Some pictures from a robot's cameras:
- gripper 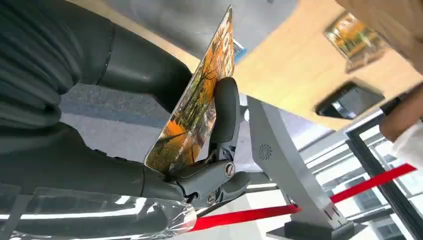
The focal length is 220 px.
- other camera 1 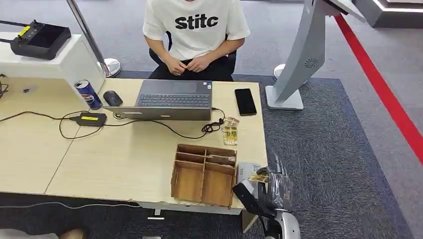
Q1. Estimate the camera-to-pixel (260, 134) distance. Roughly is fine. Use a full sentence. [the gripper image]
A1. Seen from the camera, pixel (260, 134) lies at a depth of 1.26 meters.

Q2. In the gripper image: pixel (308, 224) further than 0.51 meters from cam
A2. yes

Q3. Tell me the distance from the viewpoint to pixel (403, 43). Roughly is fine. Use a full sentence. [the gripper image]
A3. The depth of pixel (403, 43) is 0.10 meters.

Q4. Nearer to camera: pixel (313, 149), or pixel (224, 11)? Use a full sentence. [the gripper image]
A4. The nearer to the camera, of pixel (313, 149) and pixel (224, 11), is pixel (224, 11).

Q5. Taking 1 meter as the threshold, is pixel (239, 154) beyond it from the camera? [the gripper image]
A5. yes

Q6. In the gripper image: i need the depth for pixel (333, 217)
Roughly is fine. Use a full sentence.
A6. From where the picture was taken, pixel (333, 217) is about 1.02 meters away.

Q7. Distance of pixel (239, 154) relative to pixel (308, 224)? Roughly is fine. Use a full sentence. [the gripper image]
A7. The actual distance between pixel (308, 224) and pixel (239, 154) is close to 1.48 meters.

